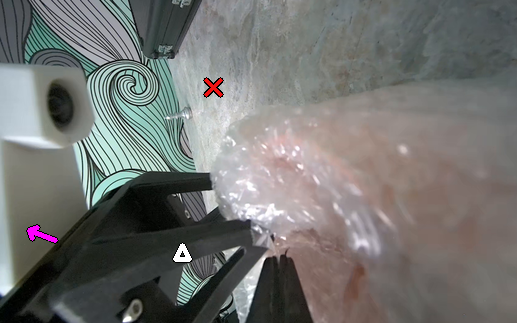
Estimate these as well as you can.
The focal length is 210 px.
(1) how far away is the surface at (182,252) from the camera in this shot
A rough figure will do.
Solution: 0.10 metres.
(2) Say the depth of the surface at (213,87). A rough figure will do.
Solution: 0.35 metres.
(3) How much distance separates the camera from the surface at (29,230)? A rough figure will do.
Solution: 0.09 metres.
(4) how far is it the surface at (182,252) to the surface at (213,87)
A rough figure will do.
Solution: 0.30 metres.
